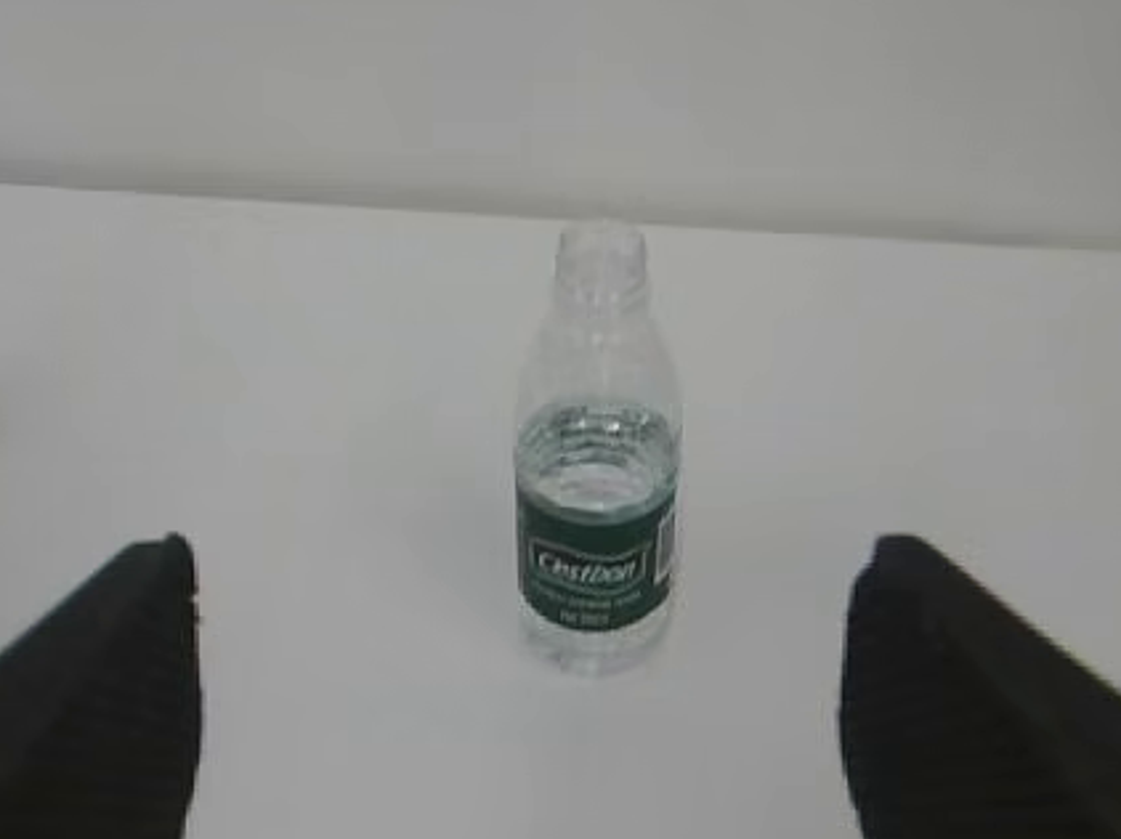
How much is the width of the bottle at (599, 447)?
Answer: 56 mm.
